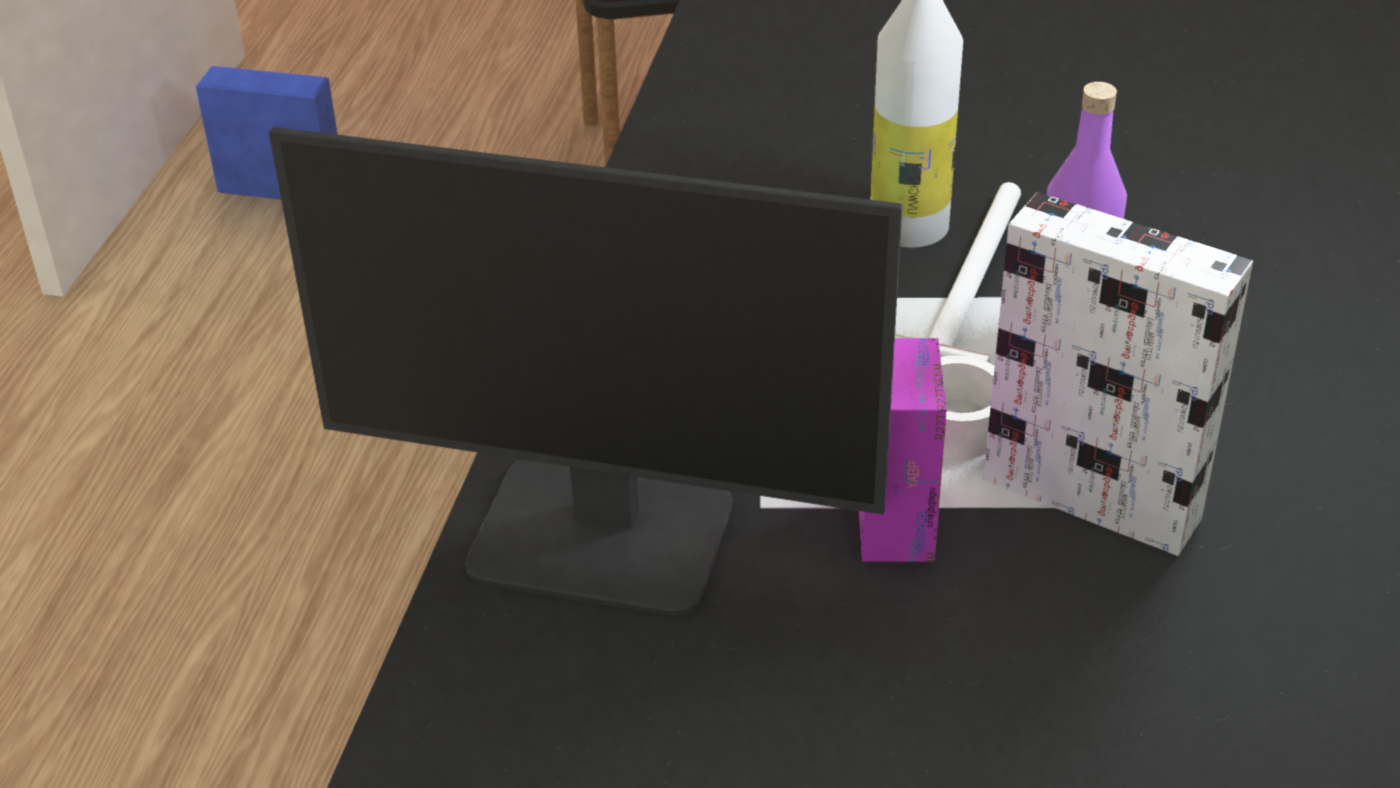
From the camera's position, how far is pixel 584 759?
64.04 inches

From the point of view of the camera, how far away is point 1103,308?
5.511 feet

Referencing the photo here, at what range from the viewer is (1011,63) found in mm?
2462

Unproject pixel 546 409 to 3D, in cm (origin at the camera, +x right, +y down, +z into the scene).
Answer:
(-13.5, 1.4, 173.6)

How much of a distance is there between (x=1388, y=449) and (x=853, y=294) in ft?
2.110

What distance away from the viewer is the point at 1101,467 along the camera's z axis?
5.849 ft

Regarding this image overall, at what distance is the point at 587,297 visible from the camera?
164.3 centimetres

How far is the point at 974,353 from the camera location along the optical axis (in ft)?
6.496

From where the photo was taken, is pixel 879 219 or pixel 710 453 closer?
pixel 879 219

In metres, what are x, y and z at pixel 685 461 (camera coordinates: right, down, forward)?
(-0.013, 0.059, 1.735)

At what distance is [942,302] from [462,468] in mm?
1064

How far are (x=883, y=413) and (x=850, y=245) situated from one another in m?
0.170

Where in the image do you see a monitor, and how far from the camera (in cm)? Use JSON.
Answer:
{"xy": [598, 347], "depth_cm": 167.5}

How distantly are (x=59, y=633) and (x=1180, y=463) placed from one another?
163.4 cm

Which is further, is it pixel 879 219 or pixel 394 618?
pixel 394 618

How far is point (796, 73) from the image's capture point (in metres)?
2.453

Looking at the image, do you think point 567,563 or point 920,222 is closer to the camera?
point 567,563

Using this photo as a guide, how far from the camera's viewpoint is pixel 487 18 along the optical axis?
3969 mm
